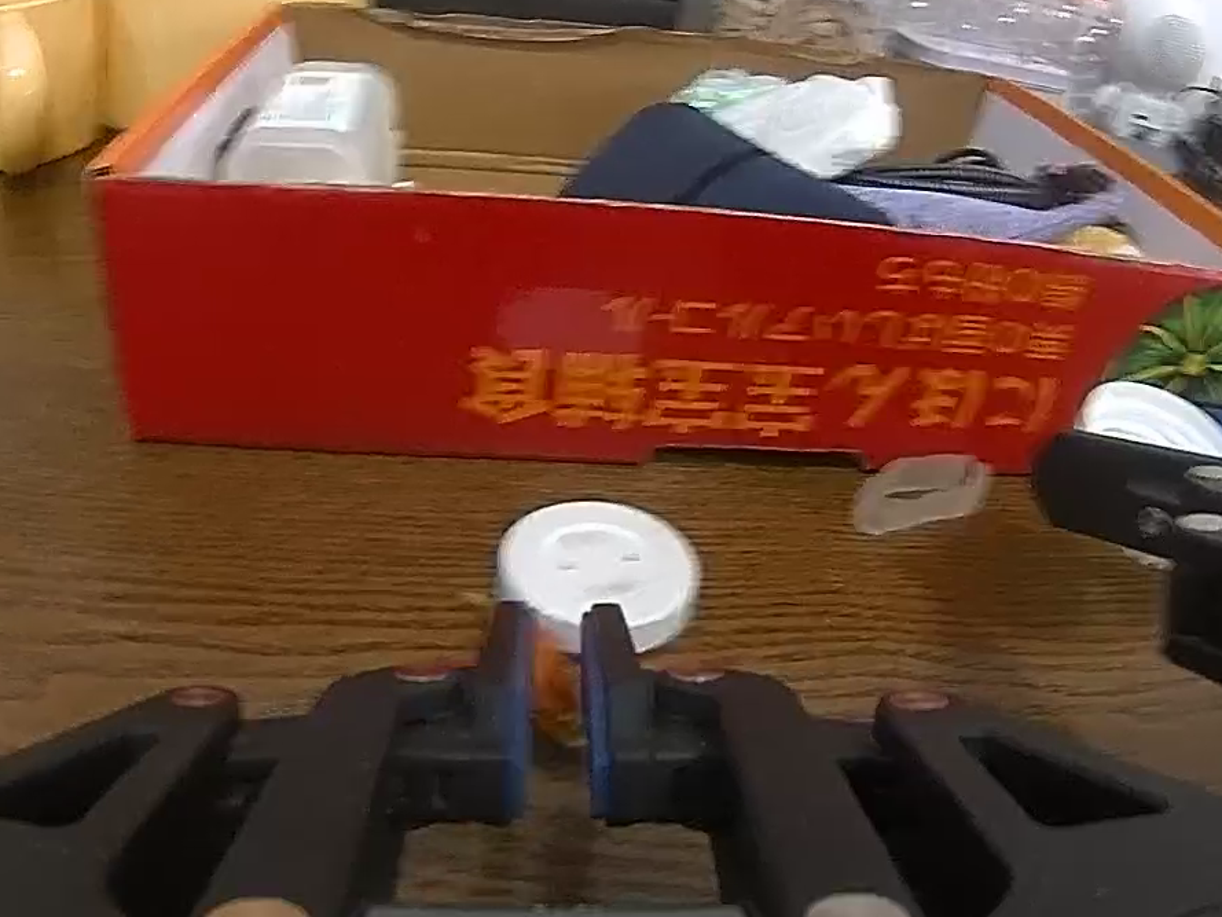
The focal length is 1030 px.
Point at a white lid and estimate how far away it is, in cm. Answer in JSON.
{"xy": [571, 556], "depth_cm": 21.3}
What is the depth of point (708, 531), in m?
0.24
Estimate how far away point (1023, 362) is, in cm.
24.9
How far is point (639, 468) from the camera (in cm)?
25.9
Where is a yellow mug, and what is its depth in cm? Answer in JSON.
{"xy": [6, 59], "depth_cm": 35.8}
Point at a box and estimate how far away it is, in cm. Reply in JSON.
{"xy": [465, 307], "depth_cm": 23.0}
